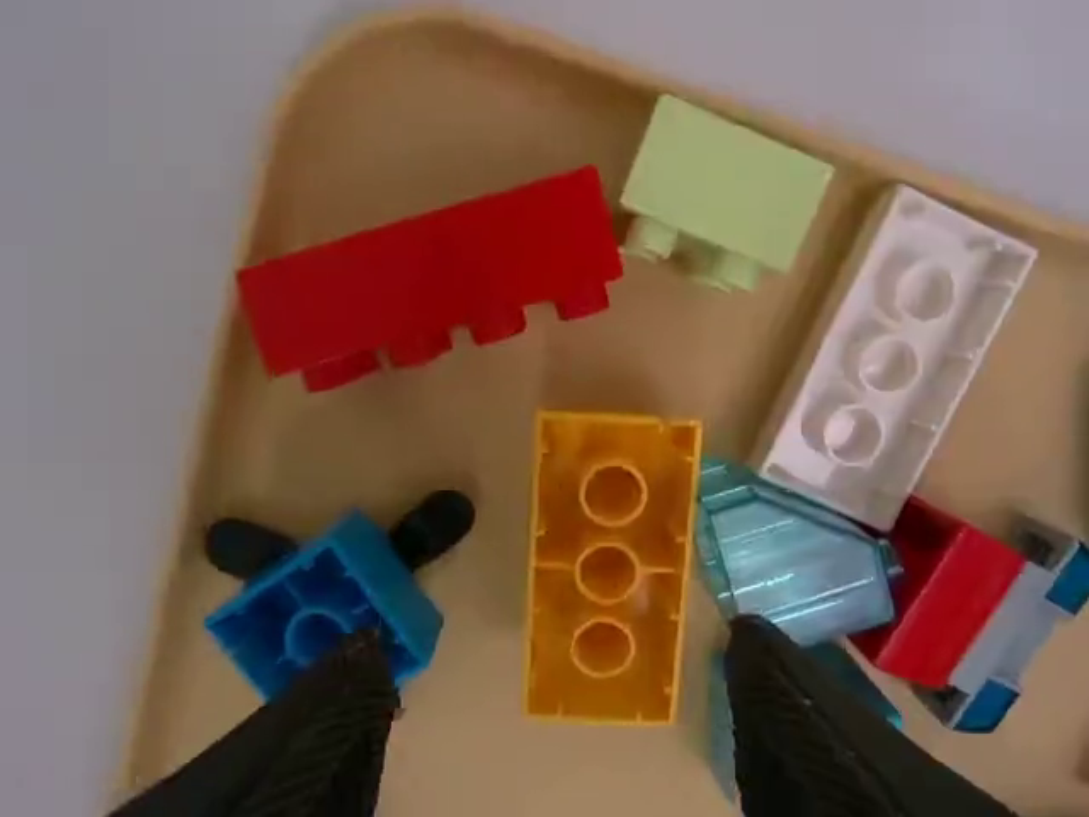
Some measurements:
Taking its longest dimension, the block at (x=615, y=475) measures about 6.4 centimeters.
